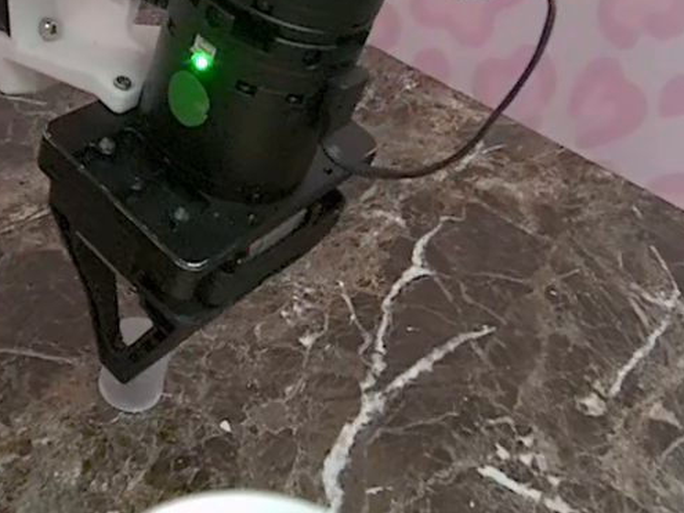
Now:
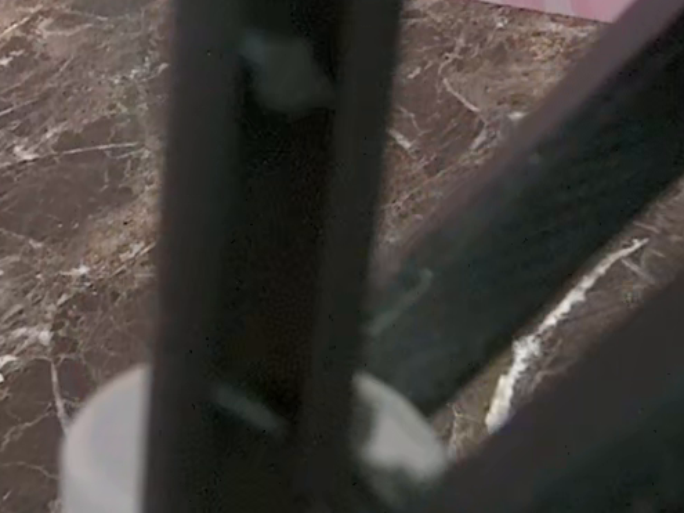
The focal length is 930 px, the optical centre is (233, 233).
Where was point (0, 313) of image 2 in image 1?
out of view
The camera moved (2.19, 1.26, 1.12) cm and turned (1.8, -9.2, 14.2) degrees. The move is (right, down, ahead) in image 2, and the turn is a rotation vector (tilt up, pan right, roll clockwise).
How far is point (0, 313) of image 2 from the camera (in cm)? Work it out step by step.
In image 1: out of view, so can't triangulate
Depth by eye ≈ 41.1 cm
